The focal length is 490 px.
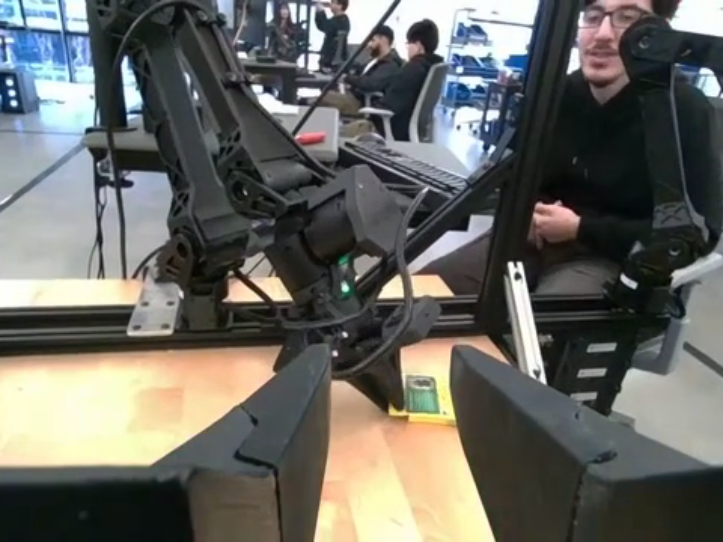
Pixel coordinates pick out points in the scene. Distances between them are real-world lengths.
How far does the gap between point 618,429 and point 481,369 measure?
0.027m

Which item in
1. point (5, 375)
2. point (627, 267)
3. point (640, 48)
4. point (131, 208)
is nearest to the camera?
point (5, 375)

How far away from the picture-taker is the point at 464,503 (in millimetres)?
399

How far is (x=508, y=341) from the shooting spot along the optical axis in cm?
61.9

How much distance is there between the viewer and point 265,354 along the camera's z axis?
21.89 inches

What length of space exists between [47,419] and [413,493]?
13.18 inches

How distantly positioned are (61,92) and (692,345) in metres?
5.493

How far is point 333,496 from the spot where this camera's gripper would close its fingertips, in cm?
32.6

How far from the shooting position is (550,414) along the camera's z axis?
0.235 feet

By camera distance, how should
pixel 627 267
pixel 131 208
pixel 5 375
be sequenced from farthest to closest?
pixel 131 208 → pixel 627 267 → pixel 5 375

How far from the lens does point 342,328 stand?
436 millimetres

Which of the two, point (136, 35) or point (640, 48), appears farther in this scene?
point (640, 48)

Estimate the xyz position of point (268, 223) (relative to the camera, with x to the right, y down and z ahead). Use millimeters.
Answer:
(-83, -42, 431)

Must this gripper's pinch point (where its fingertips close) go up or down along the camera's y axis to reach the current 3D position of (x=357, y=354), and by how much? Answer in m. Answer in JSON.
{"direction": "down", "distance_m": 0.057}

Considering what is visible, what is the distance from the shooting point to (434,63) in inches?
122.15

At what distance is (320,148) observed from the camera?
905mm

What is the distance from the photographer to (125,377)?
49.4 centimetres

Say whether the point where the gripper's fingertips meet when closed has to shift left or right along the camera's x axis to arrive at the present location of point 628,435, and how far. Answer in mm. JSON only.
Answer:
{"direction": "right", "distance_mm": 29}

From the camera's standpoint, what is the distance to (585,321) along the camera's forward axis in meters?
0.666

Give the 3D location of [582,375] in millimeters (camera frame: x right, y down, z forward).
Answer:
(311, 148, 695)

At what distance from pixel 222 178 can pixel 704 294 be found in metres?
3.173

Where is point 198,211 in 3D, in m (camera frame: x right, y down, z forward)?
(-0.165, -0.060, 0.487)

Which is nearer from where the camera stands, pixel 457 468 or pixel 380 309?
pixel 457 468

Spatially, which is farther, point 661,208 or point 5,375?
point 661,208

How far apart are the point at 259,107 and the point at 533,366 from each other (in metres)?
0.406

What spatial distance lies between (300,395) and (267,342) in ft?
1.664

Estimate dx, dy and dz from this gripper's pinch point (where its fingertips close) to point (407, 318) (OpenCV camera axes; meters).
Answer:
(0.031, 0.019, 0.296)
